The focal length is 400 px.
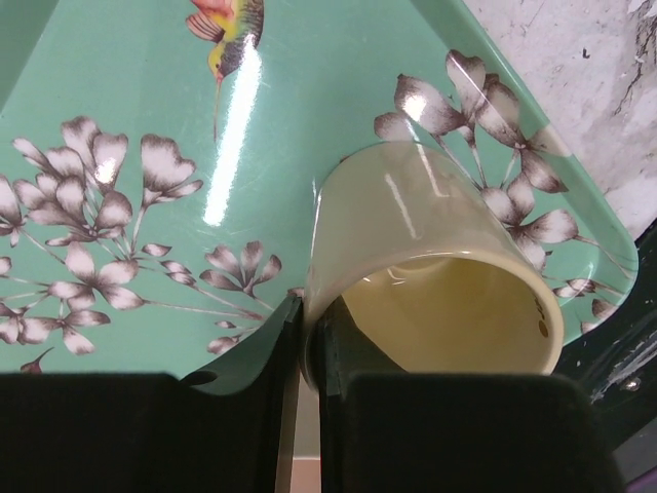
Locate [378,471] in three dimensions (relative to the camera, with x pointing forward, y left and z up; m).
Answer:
(0.029, -0.003, -0.016)

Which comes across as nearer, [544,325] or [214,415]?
[214,415]

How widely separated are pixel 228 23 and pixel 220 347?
7.06 inches

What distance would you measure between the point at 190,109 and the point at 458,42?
116mm

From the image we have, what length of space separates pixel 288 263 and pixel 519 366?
0.125m

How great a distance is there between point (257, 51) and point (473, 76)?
92mm

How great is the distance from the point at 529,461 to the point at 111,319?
0.841 ft

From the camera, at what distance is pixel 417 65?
0.168 metres

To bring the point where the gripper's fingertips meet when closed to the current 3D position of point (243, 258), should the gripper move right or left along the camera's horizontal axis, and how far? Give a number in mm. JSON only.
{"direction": "left", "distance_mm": 40}

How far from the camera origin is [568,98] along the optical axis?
18.1cm

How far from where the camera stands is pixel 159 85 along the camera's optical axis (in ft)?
0.559

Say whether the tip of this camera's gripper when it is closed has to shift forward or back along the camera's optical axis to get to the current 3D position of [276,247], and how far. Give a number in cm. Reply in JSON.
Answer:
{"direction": "forward", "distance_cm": 6.4}

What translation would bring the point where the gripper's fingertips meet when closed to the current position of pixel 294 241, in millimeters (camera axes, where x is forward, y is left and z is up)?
(63, 13, 24)

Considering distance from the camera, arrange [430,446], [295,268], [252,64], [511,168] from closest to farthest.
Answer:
[430,446]
[252,64]
[511,168]
[295,268]

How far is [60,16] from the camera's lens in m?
0.156

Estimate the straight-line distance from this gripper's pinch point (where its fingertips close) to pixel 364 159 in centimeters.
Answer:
6.8

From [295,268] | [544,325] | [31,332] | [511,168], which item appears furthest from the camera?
[31,332]

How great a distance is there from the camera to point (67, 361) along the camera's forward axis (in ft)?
0.839

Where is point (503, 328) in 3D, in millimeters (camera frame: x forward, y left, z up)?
(149, -64, -28)

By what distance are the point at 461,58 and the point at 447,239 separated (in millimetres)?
97

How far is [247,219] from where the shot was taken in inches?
8.05

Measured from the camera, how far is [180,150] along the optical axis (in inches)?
7.29

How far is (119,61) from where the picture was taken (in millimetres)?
165

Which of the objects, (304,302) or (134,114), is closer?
(304,302)

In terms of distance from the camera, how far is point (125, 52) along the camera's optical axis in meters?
0.163

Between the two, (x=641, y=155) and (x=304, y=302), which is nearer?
(x=304, y=302)

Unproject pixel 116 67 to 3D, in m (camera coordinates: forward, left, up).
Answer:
(0.166, 0.090, 0.077)
